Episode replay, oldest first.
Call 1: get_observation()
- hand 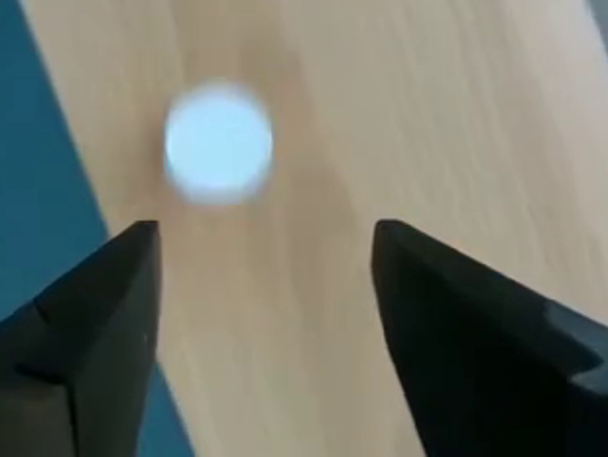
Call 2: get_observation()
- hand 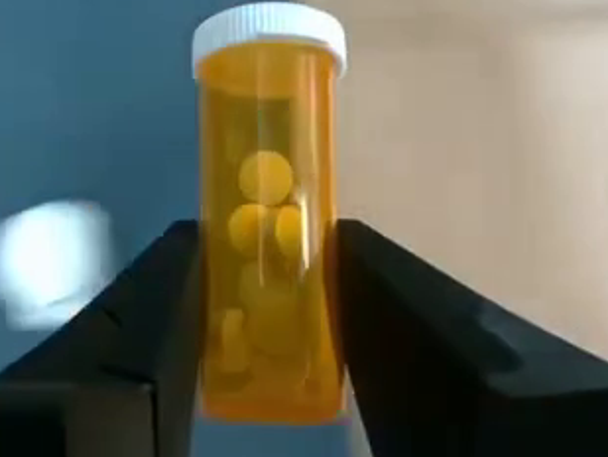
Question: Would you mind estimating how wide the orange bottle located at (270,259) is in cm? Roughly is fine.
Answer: Somewhere near 2 cm.

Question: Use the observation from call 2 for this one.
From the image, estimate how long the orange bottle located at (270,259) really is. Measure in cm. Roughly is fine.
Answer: Looks like 6 cm.

